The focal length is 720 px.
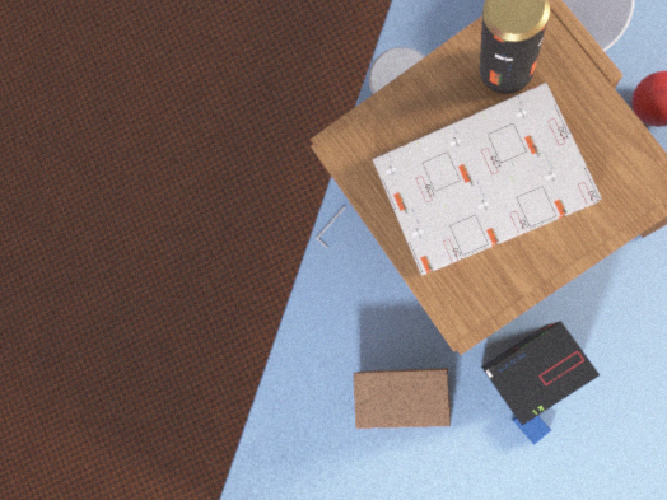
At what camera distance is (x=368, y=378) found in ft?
2.885

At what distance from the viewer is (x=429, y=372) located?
868 millimetres

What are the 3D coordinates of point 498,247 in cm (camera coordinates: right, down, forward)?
(16.0, -0.2, 69.8)

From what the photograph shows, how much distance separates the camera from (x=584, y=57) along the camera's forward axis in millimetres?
708

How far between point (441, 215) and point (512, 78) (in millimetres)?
142

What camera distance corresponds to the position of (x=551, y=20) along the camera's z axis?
2.356 ft

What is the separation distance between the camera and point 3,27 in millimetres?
1952

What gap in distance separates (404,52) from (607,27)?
26.1 centimetres

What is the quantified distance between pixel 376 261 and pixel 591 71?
37.6 centimetres

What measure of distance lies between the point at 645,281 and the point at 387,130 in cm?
41.0

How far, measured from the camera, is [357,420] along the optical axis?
87.5cm

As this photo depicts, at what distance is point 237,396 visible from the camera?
5.595ft

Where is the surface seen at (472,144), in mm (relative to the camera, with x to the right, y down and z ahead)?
(135, -102, 700)

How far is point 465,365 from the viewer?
928 millimetres
